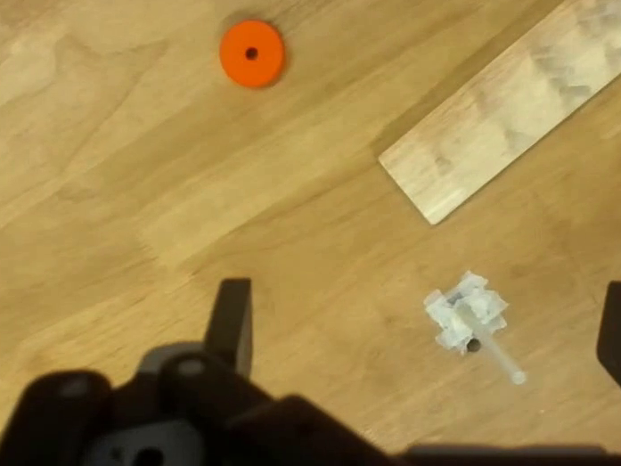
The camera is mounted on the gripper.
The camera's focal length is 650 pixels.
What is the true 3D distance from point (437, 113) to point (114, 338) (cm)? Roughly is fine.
24
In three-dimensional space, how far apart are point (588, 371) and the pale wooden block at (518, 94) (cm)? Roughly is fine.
18
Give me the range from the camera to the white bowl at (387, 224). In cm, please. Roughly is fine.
not in the image
